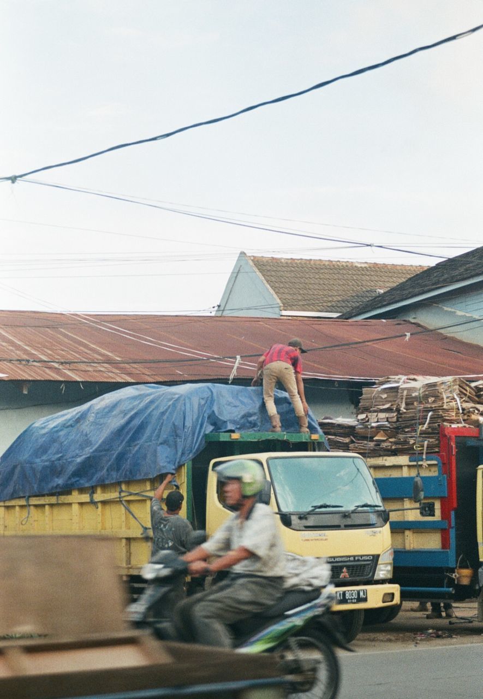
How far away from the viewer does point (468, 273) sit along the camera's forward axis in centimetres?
2800

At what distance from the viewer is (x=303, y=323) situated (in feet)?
97.2

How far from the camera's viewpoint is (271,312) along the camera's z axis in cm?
3719

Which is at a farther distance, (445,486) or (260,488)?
(445,486)

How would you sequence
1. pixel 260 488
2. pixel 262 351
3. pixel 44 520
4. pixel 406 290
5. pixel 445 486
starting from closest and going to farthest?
pixel 260 488, pixel 445 486, pixel 44 520, pixel 262 351, pixel 406 290

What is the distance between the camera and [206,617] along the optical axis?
6602mm

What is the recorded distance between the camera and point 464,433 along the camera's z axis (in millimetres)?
13297

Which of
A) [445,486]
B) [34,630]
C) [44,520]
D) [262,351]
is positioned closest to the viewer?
[34,630]

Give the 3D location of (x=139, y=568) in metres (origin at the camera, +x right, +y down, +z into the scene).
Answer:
(-1.32, 2.84, 13.05)

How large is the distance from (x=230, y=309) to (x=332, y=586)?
1348 inches

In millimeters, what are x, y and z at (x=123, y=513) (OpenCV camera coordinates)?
(-1592, 2205, 13523)

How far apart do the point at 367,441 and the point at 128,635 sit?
34.0 ft

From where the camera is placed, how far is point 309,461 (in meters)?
12.0

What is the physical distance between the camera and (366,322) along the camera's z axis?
30.4 m

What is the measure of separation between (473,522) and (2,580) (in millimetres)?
9486

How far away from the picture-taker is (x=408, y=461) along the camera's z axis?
13383 mm

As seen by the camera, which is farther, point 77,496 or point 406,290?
point 406,290

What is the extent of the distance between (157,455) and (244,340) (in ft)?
46.7

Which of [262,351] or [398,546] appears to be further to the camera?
[262,351]

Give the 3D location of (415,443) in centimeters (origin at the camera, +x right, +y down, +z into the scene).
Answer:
(236, 128, 1368)

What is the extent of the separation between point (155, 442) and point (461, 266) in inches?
747

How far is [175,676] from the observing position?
13.1 feet

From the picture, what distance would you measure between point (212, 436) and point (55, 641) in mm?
8578
